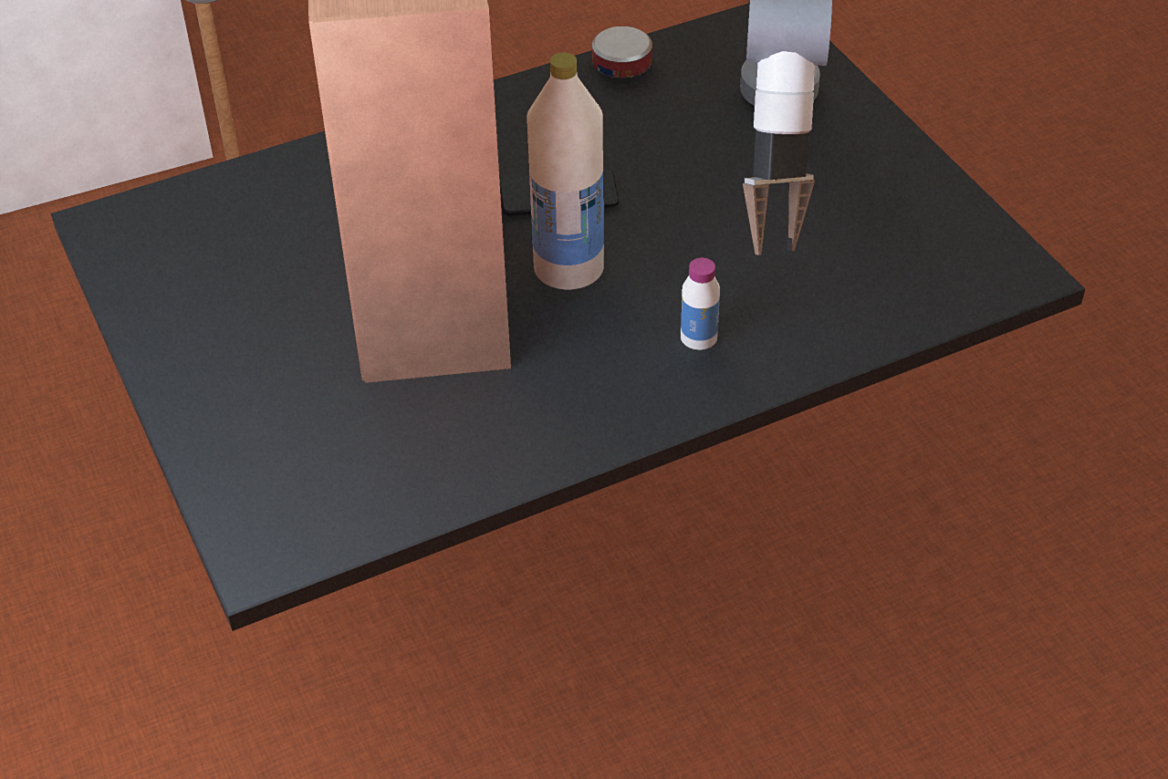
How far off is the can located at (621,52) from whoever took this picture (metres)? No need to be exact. The camera is 2.5 m from the can located at (621,52).
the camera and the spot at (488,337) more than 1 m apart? yes
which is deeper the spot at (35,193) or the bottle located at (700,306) The spot at (35,193) is deeper.
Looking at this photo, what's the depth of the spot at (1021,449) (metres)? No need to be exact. Its depth is about 3.0 m.
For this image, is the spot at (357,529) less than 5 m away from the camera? yes
